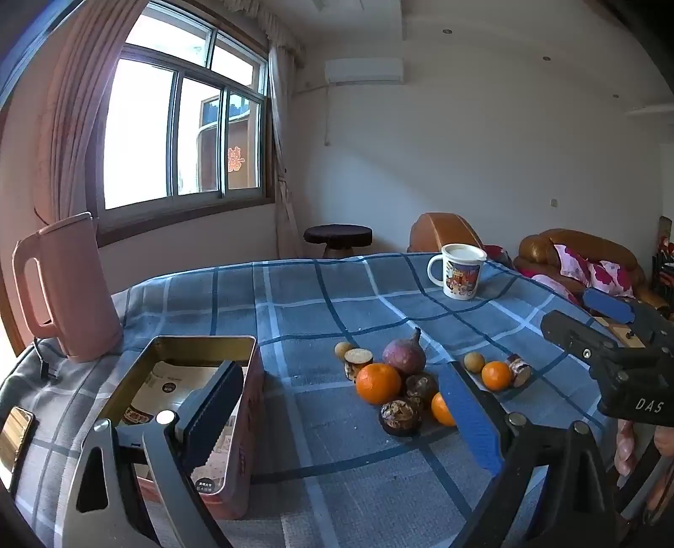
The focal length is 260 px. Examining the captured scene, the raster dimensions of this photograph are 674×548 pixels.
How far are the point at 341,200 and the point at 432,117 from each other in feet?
4.350

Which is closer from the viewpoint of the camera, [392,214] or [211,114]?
[211,114]

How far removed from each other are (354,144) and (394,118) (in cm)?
49.9

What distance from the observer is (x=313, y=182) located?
8.487 ft

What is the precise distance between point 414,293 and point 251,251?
1.888 meters

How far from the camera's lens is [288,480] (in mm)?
167

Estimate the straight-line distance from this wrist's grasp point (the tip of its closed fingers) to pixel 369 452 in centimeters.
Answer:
13.0

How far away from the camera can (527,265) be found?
1.975m

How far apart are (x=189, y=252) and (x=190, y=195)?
375 millimetres

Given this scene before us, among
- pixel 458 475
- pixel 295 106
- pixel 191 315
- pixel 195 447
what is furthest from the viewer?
pixel 295 106

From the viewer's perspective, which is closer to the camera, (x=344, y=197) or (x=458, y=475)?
(x=458, y=475)

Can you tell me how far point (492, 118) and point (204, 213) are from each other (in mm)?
2794

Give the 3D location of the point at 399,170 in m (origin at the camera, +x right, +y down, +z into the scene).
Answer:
(0.608, -1.209, 2.349)

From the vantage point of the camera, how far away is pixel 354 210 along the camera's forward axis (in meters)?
2.618

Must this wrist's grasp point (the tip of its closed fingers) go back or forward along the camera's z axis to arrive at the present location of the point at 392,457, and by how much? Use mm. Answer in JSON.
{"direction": "forward", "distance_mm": 61}

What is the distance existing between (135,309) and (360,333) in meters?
0.433

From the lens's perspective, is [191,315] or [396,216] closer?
[191,315]

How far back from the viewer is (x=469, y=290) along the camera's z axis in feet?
1.609

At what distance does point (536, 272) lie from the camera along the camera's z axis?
1793 mm

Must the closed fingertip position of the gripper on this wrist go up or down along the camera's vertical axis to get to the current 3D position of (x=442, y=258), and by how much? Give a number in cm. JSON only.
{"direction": "up", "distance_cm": 10.3}

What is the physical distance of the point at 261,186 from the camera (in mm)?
2264

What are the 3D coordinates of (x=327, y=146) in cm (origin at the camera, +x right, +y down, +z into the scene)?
(-11.8, -150.7, 241.0)

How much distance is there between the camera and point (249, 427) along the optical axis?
0.200 m

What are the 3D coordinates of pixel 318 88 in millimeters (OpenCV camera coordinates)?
(-226, -2173, 2150)

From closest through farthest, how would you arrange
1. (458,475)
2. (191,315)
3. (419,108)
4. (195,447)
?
(195,447)
(458,475)
(191,315)
(419,108)

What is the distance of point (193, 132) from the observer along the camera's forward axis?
4.328ft

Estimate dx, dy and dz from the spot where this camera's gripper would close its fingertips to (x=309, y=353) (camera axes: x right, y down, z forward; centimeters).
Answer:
(-3.9, 4.8, 20.6)
